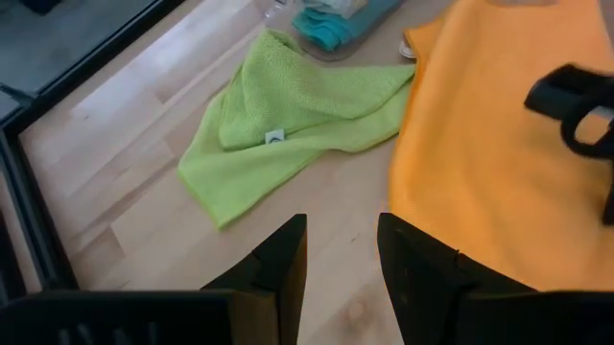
> What is the distance that the fingertips are from the orange towel at pixel (480, 164)?
22 centimetres.
